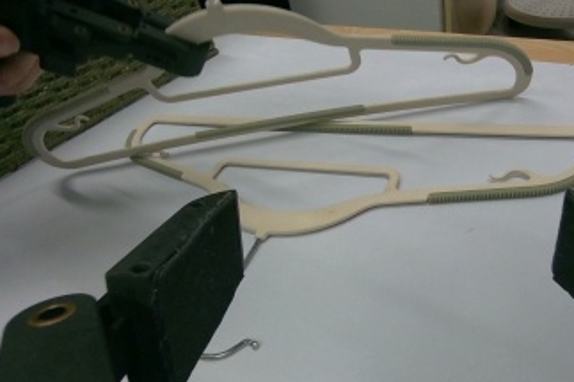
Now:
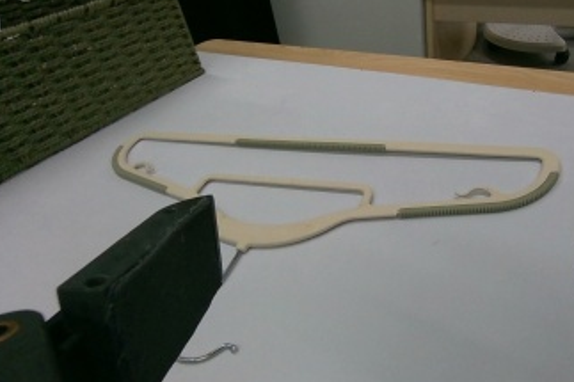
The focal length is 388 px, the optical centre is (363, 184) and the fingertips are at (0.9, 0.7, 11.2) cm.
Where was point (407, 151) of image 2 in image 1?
[436, 133]
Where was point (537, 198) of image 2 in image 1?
out of view
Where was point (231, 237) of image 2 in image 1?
[250, 224]
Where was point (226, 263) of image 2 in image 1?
[246, 252]
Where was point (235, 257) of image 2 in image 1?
[254, 245]
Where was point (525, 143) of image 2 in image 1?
[566, 121]
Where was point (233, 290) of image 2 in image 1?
[254, 281]
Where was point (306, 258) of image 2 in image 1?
[329, 246]
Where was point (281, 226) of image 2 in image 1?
[302, 213]
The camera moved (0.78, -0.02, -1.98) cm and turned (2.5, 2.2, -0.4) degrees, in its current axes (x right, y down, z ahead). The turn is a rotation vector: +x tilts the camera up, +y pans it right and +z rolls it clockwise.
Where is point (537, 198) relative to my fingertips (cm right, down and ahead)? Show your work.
Same point in image 1: out of view, so can't triangulate
Estimated depth ≈ 26.3 cm
Right of the camera = (x - centre x) * depth / focal length = (537 - 363) * 26.3 / 388 = 11.8 cm
Down from the camera = (y - centre y) * depth / focal length = (198 - 184) * 26.3 / 388 = 0.9 cm
Offset = (right, down, depth) - fingertips = (11.8, 0.9, 26.3) - (0.9, 0.7, 11.2) = (10.9, 0.2, 15.1) cm
Between the fingers? no
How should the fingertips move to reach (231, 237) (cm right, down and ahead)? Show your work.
Same point in image 1: (250, 224)
Lens distortion: small
Without the rotation = (250, 224) rotated by (-2.5, -2.2, 0.4) degrees = (233, 241)
Parallax in y = 241 - 237 = 4 px, too small to triangulate
Estimated depth ≈ 27.3 cm
Right of the camera = (x - centre x) * depth / focal length = (231 - 363) * 27.3 / 388 = -9.3 cm
Down from the camera = (y - centre y) * depth / focal length = (237 - 184) * 27.3 / 388 = 3.7 cm
Offset = (right, down, depth) - fingertips = (-9.3, 3.7, 27.3) - (0.9, 0.7, 11.2) = (-10.2, 3.0, 16.1) cm
Between the fingers? no
